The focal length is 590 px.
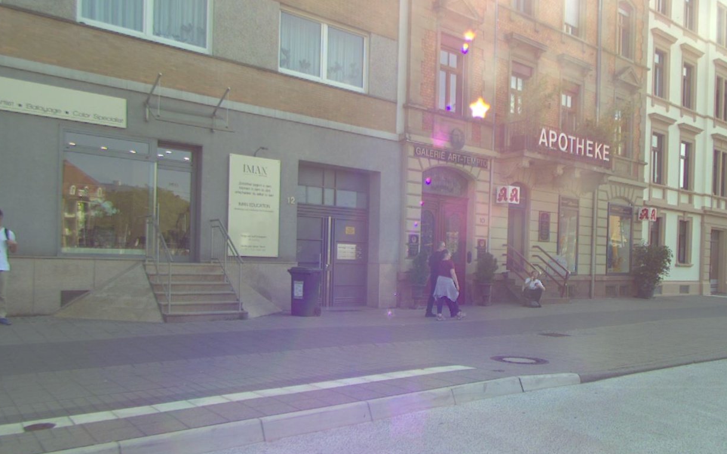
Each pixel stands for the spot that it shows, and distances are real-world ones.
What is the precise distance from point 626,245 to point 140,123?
18934 millimetres

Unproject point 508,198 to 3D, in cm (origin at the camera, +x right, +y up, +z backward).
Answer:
(447, 84, -1816)

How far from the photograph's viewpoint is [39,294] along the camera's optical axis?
444 inches

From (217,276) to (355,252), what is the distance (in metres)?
4.68

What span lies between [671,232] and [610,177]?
6.82 m

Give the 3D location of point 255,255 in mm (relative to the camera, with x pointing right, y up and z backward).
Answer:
(-2496, -640, -13871)

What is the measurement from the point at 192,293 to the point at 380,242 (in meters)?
5.84

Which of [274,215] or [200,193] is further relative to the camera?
[274,215]

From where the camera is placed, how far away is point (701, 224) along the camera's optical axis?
27.0 m

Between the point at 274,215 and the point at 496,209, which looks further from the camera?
the point at 496,209

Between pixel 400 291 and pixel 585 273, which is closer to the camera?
pixel 400 291

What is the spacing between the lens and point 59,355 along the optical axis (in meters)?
7.39

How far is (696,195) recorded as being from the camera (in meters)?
26.6

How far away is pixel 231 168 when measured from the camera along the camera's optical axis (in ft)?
44.4

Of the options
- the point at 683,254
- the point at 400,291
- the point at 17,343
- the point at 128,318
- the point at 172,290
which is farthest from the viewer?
the point at 683,254

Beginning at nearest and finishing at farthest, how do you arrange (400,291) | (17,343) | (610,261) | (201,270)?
(17,343) < (201,270) < (400,291) < (610,261)

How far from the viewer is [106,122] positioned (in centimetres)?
1209

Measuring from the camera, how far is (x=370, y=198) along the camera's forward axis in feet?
53.9

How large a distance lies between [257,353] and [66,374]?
2.32 m

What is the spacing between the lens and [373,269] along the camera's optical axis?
53.2 feet

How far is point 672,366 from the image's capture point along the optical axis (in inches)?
308

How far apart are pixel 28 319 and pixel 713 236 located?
91.8ft

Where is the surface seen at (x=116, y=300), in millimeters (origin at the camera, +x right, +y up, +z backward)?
(-4599, -1327, -11301)
